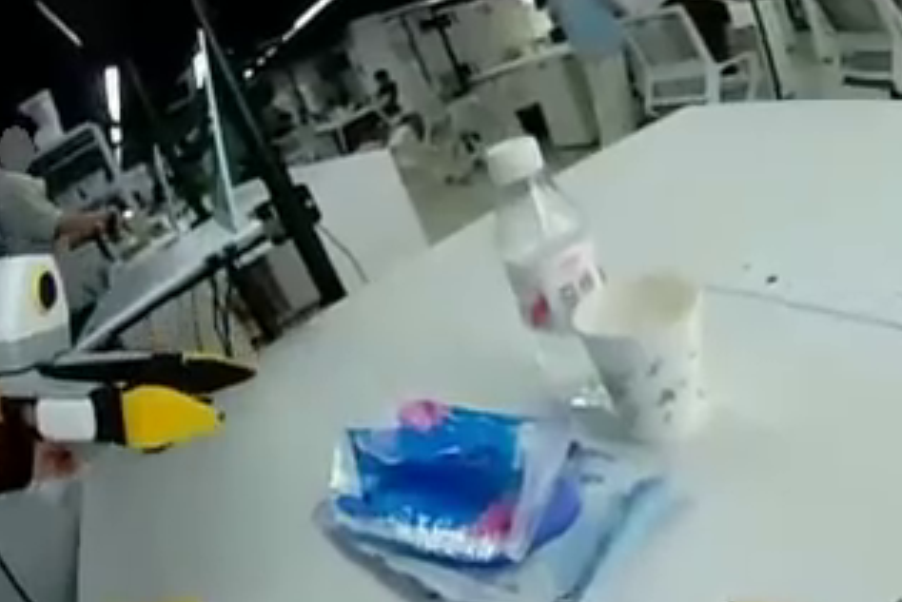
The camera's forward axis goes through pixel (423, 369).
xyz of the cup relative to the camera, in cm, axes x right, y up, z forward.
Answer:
10.0, 0.9, 31.4
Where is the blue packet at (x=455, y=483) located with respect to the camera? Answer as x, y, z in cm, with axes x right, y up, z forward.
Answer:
0.2, -7.9, 33.0
